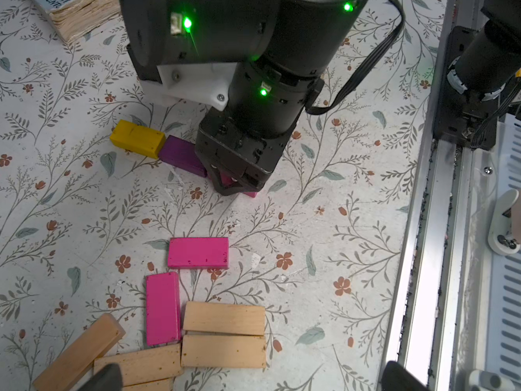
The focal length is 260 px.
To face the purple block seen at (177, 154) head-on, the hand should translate 8.3 centimeters left and 2.0 centimeters up.
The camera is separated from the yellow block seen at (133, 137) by 31.0 centimeters.
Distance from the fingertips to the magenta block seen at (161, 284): 18.0 centimeters.
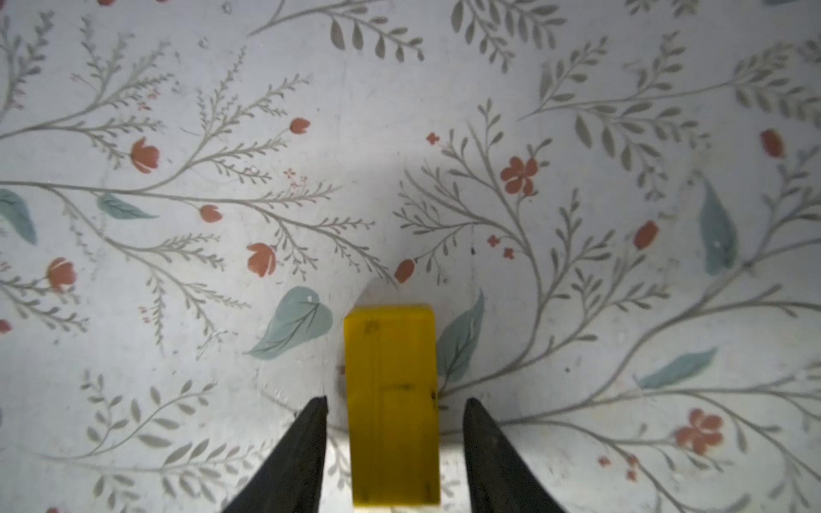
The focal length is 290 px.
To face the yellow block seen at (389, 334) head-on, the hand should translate 0.3 centimeters left and 2.5 centimeters up.
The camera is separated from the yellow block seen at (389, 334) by 9.2 centimeters.
